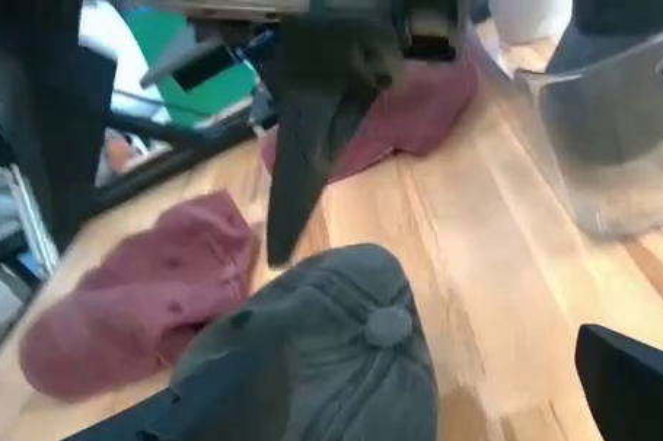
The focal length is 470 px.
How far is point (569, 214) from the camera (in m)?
0.289
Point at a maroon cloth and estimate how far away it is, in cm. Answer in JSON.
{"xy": [153, 306], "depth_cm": 31.9}
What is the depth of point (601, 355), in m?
0.095
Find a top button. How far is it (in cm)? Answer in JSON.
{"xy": [389, 319], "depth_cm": 17.1}
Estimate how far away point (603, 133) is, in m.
0.217
